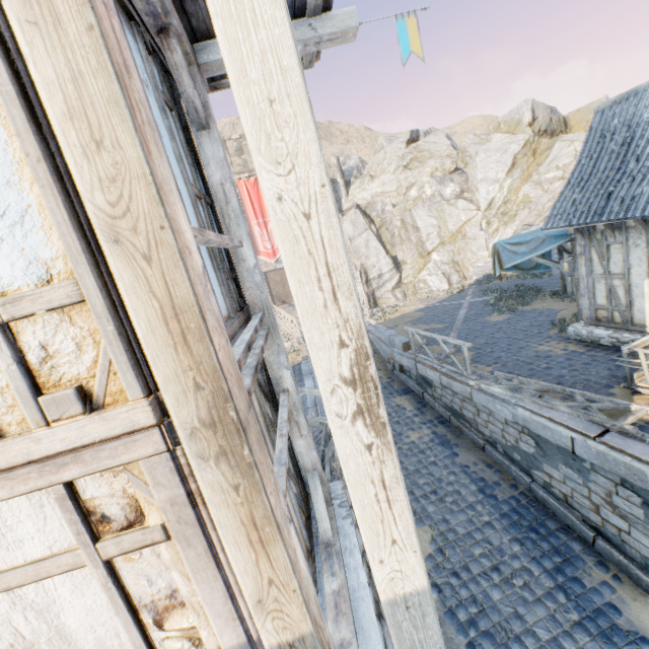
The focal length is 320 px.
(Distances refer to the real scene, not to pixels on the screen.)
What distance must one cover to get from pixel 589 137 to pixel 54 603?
45.4ft

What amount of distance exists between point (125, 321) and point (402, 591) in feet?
6.03

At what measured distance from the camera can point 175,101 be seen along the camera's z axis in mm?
3598

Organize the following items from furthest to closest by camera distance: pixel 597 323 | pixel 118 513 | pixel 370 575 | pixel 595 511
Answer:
1. pixel 597 323
2. pixel 595 511
3. pixel 370 575
4. pixel 118 513

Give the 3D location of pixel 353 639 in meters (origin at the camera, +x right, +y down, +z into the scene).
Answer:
(0.27, 2.91, 3.00)

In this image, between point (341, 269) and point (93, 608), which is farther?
point (93, 608)

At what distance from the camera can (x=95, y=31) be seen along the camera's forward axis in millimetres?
1041

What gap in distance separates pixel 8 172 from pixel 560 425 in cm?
820

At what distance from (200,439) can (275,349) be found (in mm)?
2772

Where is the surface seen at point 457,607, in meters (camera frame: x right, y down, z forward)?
(2.47, 5.26, 6.02)

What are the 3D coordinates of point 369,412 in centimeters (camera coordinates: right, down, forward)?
(19, 38, 140)

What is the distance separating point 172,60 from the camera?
3.03 metres

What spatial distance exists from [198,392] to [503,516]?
28.2 ft

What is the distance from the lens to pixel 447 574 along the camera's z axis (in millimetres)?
6543

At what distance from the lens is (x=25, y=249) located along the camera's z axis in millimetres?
1315

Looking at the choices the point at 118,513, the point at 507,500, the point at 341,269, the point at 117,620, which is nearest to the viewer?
the point at 341,269

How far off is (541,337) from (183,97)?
38.1ft

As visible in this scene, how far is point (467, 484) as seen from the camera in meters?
8.25

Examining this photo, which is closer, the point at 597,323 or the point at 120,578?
the point at 120,578

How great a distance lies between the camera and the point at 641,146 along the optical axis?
26.2 feet

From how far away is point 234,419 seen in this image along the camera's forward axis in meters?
1.34

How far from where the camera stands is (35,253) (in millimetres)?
1321

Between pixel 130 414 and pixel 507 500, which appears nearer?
pixel 130 414
